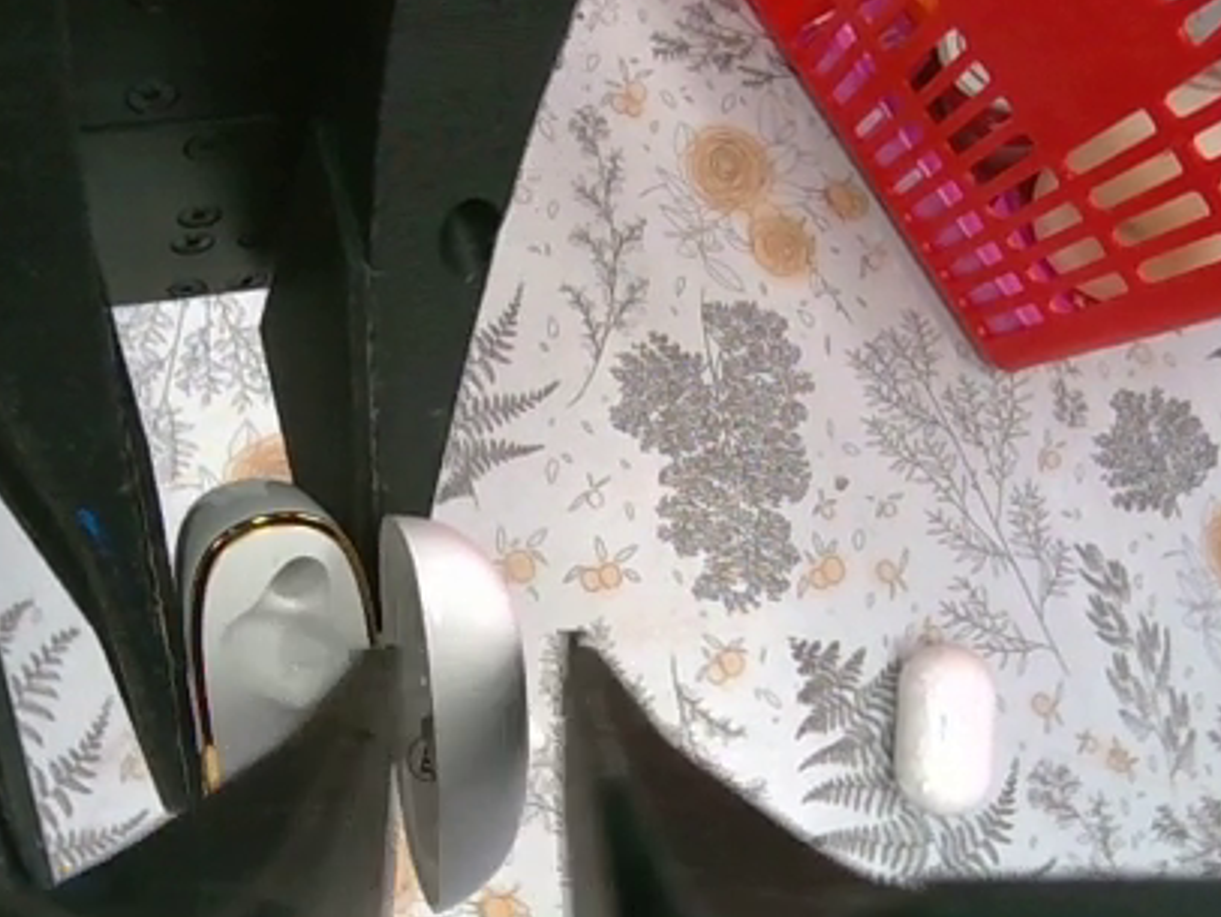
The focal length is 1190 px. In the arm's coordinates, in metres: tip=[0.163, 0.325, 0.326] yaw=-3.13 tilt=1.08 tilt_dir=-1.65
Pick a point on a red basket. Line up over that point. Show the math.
Red basket: at (1123, 142)
Going straight down, the gripper lands at: (480, 669)
Error right in the picture: about 0.235 m
Error up in the picture: about 0.184 m
Picture right, in the arm's axes = (cos(yaw), sin(yaw)) = (cos(-3.13), sin(-3.13)) = (-1.000, -0.012)
Picture up, in the arm's axes = (-sin(yaw), cos(yaw)) = (0.012, -1.000)
Move = error right * picture right + error up * picture up = 0.235 * (-1.000, -0.012) + 0.184 * (0.012, -1.000) = (-0.233, -0.187) m
Goal = tip + move = (0.163, 0.325) + (-0.233, -0.187) = (-0.070, 0.138) m
Distance to move = sqrt((-0.233)^2 + (-0.187)^2) = 0.299 m
Lined up to begin with (within 0.02 m)? 0.299 >= 0.02, so no
